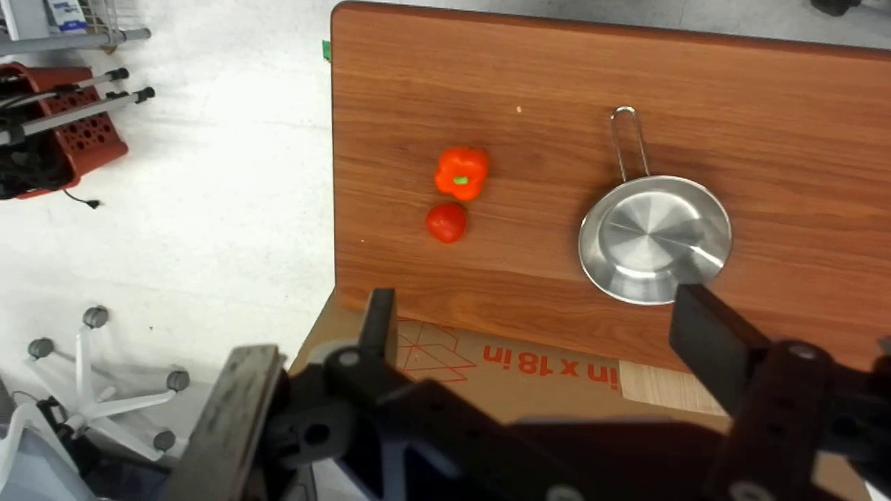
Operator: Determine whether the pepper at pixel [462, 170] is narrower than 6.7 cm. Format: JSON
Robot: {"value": true}
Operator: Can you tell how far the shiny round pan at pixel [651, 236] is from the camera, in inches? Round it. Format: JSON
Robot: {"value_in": 20}
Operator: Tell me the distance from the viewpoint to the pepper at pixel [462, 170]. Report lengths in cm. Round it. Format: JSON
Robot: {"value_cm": 46}
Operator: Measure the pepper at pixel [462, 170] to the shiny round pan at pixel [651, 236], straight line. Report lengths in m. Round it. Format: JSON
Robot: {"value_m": 0.20}
